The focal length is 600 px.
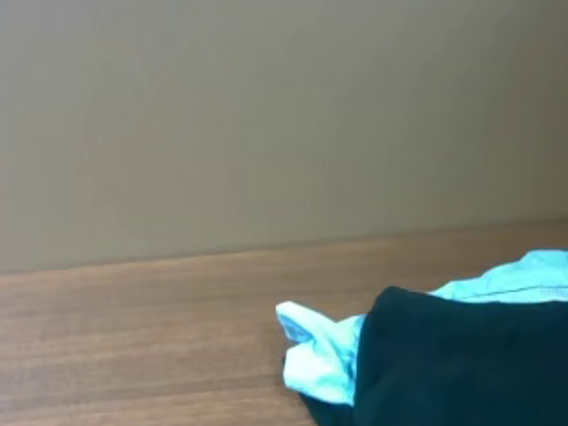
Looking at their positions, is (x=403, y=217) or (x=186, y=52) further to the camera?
(x=403, y=217)

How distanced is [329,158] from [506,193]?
0.196 meters

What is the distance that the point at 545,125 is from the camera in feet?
1.943

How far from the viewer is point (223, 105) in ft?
1.904

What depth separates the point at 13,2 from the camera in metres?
0.544

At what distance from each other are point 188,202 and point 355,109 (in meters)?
0.192

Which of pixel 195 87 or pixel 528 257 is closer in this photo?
pixel 528 257

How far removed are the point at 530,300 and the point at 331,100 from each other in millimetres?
265

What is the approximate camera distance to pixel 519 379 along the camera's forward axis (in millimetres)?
355

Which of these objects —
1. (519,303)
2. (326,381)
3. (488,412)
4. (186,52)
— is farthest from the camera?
(186,52)

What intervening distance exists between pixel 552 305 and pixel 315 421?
203 mm

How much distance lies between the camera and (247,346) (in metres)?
0.469

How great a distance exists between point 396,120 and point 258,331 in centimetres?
25.1

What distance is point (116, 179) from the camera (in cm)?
60.8

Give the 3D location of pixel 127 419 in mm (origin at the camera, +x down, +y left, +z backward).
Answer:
(137, 102, -403)

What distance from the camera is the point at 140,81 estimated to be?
0.571 m

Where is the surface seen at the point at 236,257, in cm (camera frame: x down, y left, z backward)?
(4.7, 4.7, -62.2)

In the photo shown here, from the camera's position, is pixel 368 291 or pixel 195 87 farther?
pixel 195 87

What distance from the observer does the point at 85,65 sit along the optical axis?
0.565 m

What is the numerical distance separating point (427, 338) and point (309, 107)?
27.0 centimetres

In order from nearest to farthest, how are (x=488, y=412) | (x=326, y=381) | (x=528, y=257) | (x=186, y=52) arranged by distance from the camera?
1. (x=488, y=412)
2. (x=326, y=381)
3. (x=528, y=257)
4. (x=186, y=52)

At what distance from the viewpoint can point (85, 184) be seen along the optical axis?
0.609 metres

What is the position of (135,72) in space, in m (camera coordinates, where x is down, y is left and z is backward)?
(-0.127, 0.132, -0.569)
